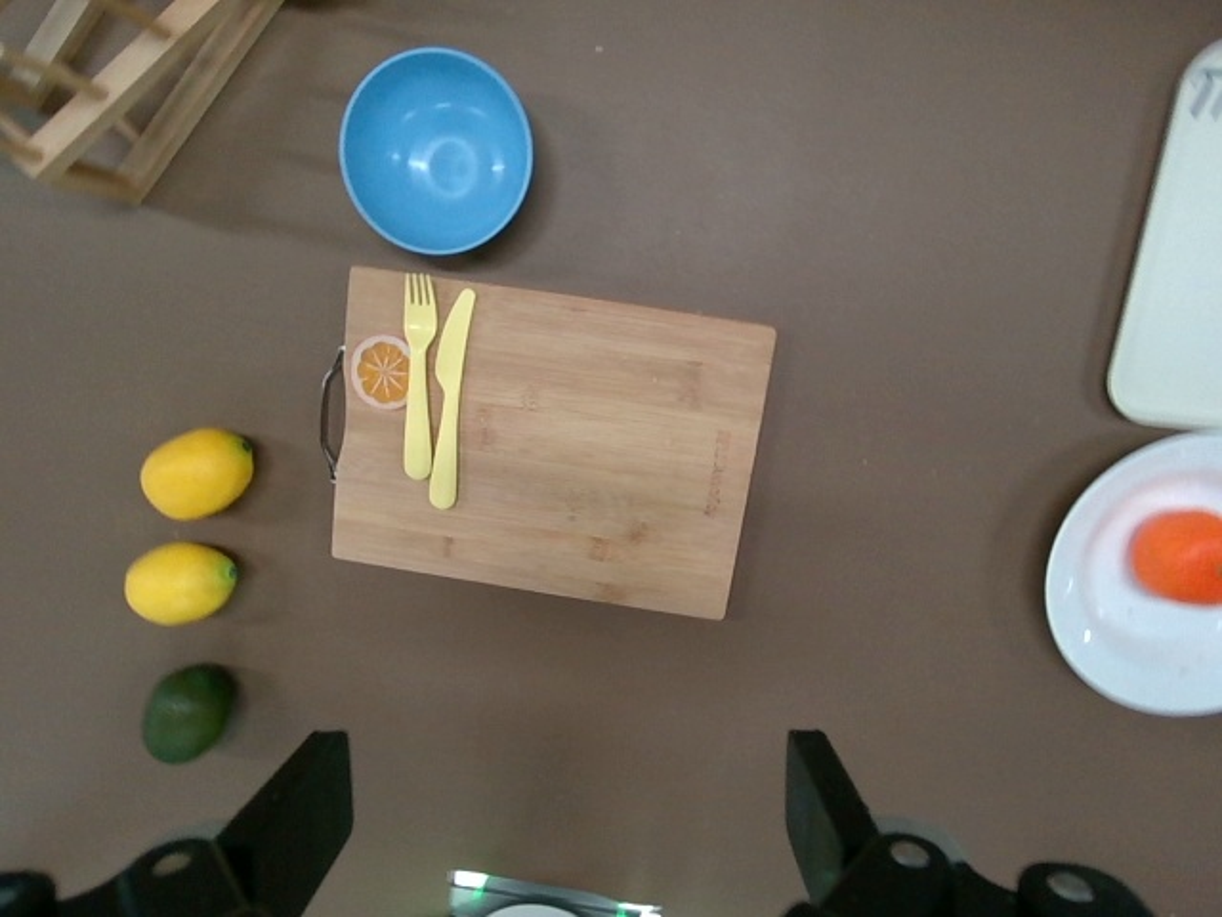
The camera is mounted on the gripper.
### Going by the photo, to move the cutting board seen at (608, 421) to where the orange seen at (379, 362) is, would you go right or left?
Left.

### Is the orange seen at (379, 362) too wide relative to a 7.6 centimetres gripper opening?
No.

